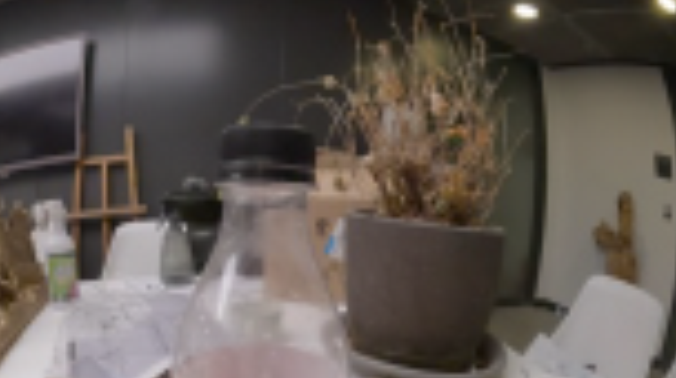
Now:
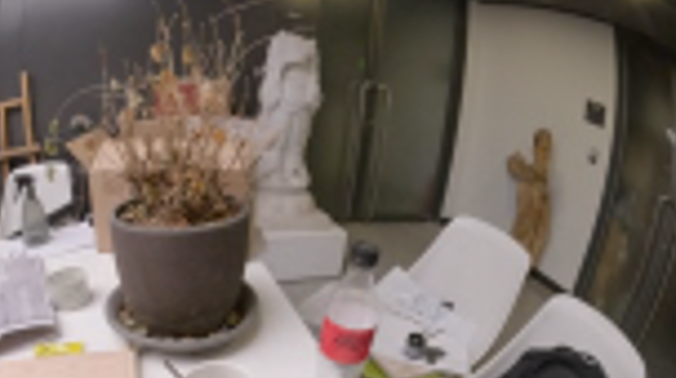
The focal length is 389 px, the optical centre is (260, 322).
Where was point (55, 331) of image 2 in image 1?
hidden
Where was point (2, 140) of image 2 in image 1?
[103, 196]
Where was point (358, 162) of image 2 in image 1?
hidden
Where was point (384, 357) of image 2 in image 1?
out of view
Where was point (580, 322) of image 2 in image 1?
out of view
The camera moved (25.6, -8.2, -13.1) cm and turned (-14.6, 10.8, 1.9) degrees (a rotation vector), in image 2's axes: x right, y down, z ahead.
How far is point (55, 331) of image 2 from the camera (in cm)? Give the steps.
Same point in image 1: hidden, so can't triangulate
Estimated depth: about 63.2 cm
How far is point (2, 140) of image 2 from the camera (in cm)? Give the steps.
Same point in image 1: (103, 196)
Lens distortion: too large to triangulate
Estimated depth: about 183.2 cm
